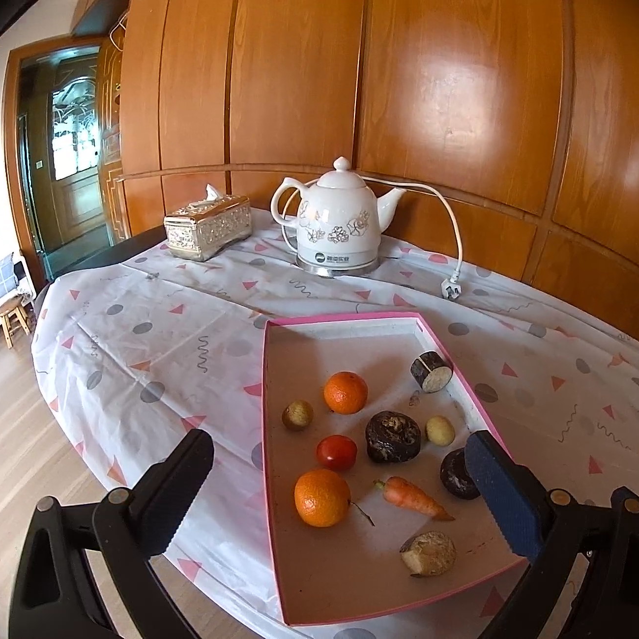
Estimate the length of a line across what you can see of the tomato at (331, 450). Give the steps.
True size: about 3.1 cm
Endpoints: (316, 447), (356, 457)
Size in pixels = sqrt((356 - 316)^2 + (457 - 447)^2) = 41 px
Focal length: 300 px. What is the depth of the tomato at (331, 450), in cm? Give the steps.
Distance = focal length * true size / size in pixels = 300 * 3.1 / 41 = 22.7 cm
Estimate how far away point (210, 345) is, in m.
0.339
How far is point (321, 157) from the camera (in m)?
0.552
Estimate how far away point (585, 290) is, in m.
0.419
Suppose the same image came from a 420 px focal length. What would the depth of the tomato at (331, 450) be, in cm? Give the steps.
Distance = focal length * true size / size in pixels = 420 * 3.1 / 41 = 31.8 cm
